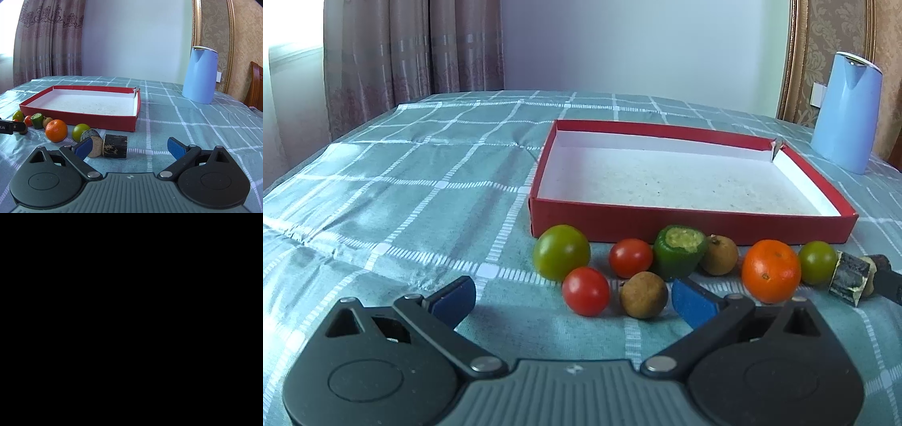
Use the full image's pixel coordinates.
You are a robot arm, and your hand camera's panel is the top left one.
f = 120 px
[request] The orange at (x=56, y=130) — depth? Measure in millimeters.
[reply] 181mm
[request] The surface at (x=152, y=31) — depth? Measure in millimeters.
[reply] 989mm
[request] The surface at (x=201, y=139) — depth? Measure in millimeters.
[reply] 223mm
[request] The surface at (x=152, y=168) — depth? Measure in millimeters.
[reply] 158mm
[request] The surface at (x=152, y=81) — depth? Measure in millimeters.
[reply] 705mm
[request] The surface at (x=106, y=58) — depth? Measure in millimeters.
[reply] 1253mm
